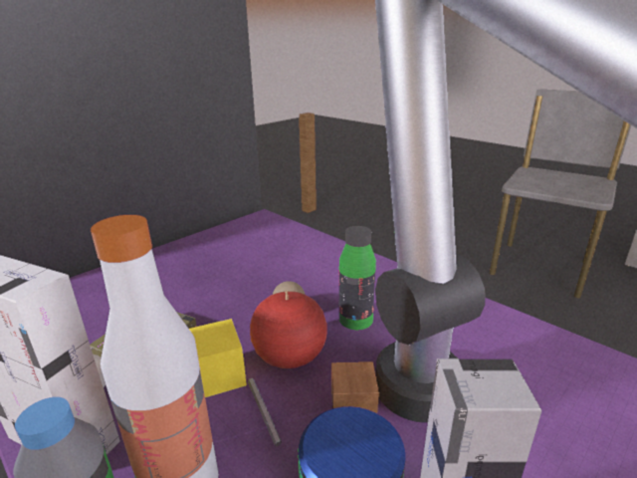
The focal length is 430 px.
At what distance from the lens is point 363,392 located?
381 millimetres

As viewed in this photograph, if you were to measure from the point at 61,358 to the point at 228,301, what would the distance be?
0.277 m

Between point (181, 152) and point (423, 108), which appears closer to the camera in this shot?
point (423, 108)

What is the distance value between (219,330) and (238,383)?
58mm

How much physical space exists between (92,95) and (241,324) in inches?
15.64

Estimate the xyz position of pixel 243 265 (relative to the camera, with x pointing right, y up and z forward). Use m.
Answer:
(-0.119, -0.042, 0.674)

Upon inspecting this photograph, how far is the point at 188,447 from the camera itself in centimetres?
30.1

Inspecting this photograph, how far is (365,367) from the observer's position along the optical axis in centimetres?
40.9

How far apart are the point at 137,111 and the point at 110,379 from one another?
51.8 centimetres

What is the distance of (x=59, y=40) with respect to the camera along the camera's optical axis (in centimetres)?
56.8

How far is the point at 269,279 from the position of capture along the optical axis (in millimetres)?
635

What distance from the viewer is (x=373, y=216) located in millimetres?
2857

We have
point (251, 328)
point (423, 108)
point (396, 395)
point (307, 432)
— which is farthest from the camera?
point (251, 328)

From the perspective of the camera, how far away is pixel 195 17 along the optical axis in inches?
27.14

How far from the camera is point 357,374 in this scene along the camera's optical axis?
0.401 meters

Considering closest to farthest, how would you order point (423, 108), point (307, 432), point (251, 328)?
point (423, 108) → point (307, 432) → point (251, 328)

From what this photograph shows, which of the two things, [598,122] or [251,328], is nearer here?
[251,328]

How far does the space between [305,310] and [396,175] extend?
0.174 metres

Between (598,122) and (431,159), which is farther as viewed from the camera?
(598,122)

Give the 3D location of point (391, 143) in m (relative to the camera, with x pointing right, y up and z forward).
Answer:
(0.059, 0.077, 0.345)

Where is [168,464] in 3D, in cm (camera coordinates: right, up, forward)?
(-10.4, -15.7, 29.7)

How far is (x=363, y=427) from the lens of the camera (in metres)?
0.354

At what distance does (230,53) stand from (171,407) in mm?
647
